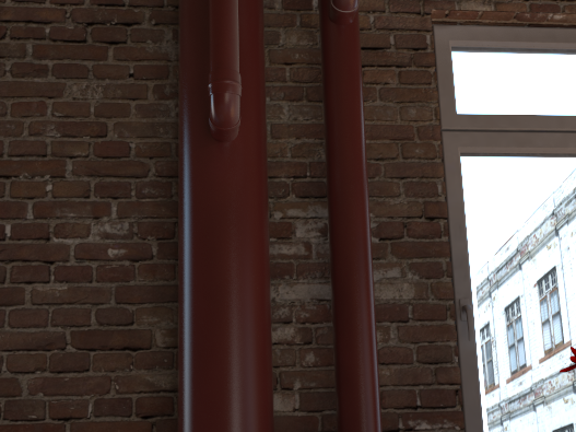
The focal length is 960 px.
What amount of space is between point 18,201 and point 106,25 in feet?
2.13

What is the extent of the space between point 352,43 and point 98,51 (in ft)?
2.68

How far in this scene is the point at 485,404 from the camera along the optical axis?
2.94m

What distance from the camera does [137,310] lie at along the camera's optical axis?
2861 mm

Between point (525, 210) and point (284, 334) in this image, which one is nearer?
point (284, 334)

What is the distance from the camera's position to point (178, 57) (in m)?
2.94

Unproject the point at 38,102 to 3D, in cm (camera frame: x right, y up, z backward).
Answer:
(-77, 35, -306)

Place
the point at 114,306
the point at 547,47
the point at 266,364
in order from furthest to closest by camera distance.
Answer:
1. the point at 547,47
2. the point at 114,306
3. the point at 266,364

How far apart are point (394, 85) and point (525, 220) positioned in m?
0.62

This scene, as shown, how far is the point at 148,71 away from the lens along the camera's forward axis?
3.12 m

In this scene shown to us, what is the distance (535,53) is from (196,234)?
1464 millimetres

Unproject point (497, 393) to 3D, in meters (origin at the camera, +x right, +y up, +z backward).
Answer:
(0.66, -0.55, -2.95)

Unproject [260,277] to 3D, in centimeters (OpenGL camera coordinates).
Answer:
(-7, -17, -265)

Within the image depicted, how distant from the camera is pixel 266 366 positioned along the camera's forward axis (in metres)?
2.57

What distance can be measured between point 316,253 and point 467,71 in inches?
34.8

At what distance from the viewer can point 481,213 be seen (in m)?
3.15

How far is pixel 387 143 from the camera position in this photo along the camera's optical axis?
311 cm

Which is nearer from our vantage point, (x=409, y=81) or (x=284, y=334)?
(x=284, y=334)

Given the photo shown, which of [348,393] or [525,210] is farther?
[525,210]

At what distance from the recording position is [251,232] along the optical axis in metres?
2.66

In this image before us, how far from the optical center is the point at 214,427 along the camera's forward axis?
8.07 feet

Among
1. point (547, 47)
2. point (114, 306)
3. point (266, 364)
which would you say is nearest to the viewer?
point (266, 364)

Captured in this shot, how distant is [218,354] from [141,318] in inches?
16.4
